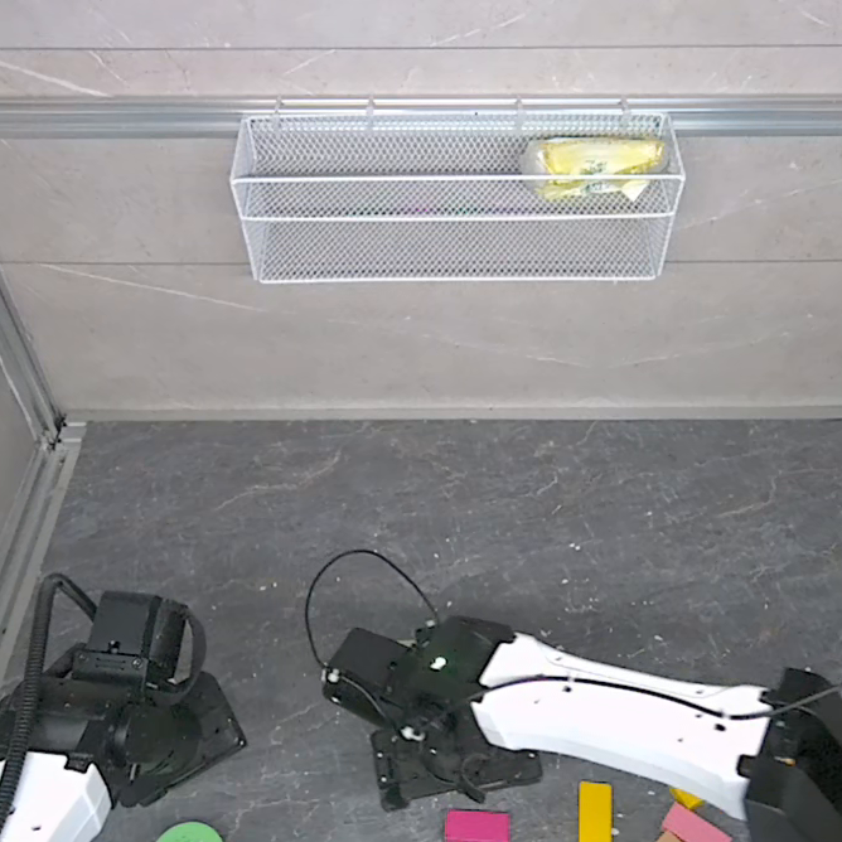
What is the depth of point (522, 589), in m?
1.065
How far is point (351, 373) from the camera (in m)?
1.223
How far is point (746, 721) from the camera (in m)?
0.514
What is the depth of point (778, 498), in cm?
115.2
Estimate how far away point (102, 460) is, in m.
1.195
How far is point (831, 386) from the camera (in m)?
1.241
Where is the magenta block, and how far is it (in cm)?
(475, 830), 87.4 cm
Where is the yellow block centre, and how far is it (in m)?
(594, 813), 0.878 m
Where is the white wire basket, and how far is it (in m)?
(524, 203), 0.908 m
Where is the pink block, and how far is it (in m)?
(687, 826), 0.875 m
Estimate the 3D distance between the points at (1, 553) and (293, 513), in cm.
37.8
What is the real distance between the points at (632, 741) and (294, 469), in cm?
72.9
